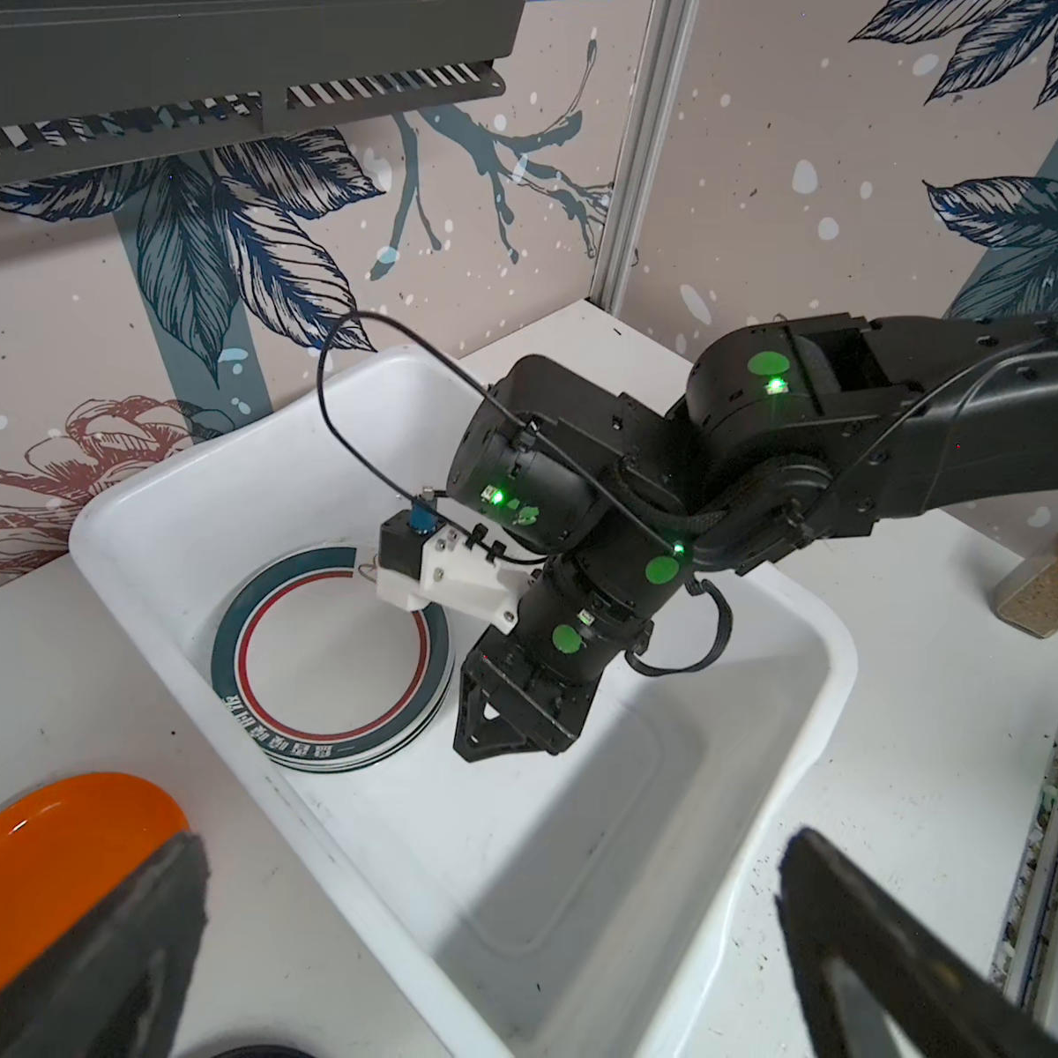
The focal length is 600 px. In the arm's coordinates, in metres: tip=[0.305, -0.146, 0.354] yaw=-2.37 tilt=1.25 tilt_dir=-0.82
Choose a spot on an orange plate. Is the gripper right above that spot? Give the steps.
Orange plate: pixel (33, 871)
Spot straight below the gripper: (448, 1032)
Gap right in the picture ≈ -0.256 m
Gap up in the picture ≈ 0.086 m
Picture right, in the arm's axes = (cos(yaw), sin(yaw)) = (cos(-2.37), sin(-2.37)) = (-0.717, -0.697)
Picture up, in the arm's axes = (-sin(yaw), cos(yaw)) = (0.697, -0.717)
Move = gap right × picture right + gap up × picture up = -0.256 × (-0.717, -0.697) + 0.086 × (0.697, -0.717) = (0.243, 0.117) m
Goal = tip + move = (0.305, -0.146) + (0.243, 0.117) = (0.548, -0.029) m
Length of the move = √(0.243² + 0.117²) = 0.270 m
Lined up (within 0.02 m)? 0.270 ≥ 0.02, so no
